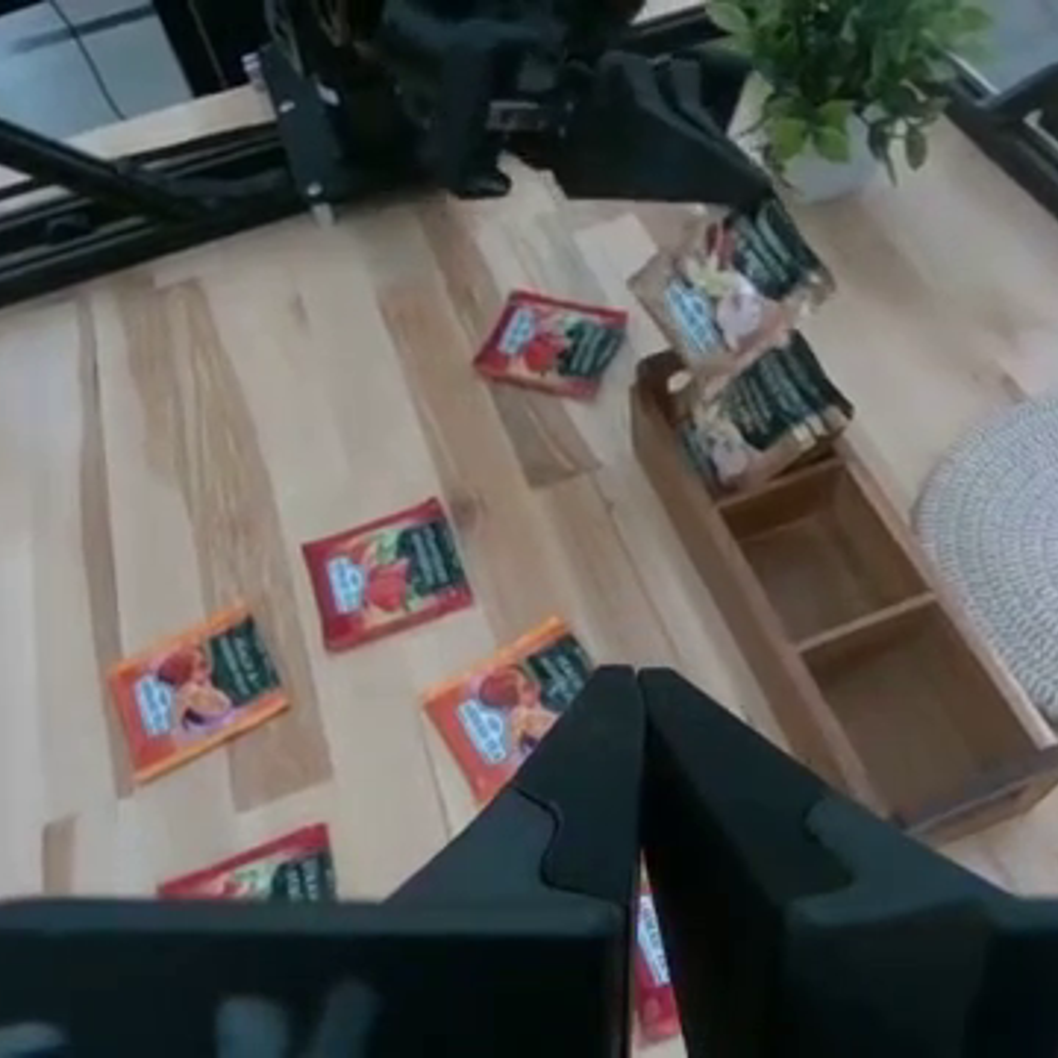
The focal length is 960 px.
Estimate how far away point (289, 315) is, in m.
0.595
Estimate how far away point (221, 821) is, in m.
0.417
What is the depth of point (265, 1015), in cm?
3.7
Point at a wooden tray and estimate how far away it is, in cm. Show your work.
Location: (909, 721)
Endpoints: (744, 651), (909, 533)
Apparent size = sqrt((909 - 744)^2 + (651 - 533)^2) = 203 px
True size: about 8.6 cm
Distance = focal length * true size / apparent size = 960 * 8.6 / 203 = 40.7 cm
